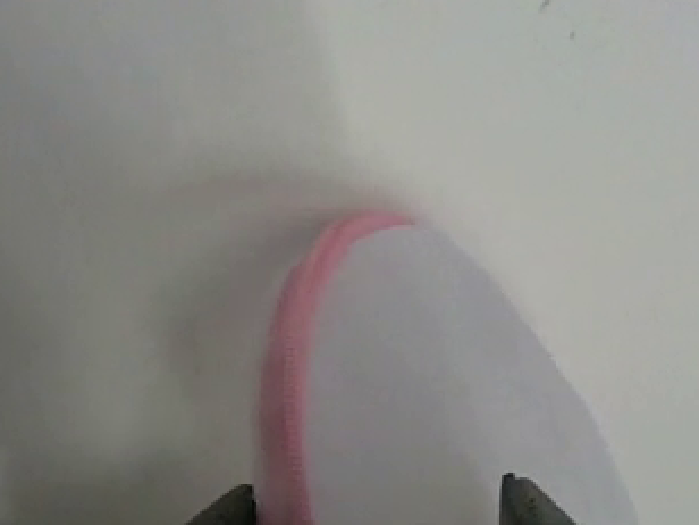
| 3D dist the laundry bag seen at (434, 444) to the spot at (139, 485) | 87 mm |
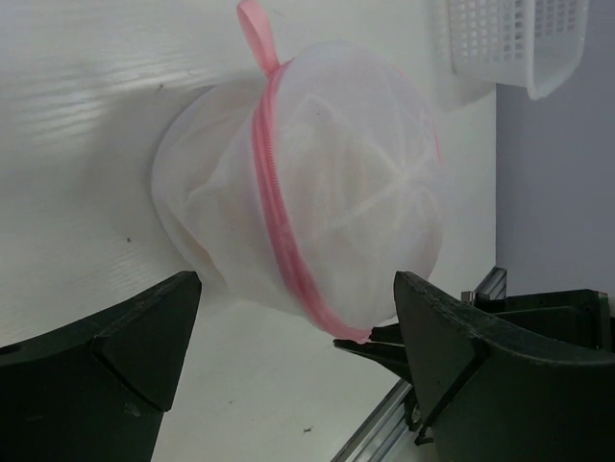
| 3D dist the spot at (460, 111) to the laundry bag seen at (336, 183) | 444 mm |
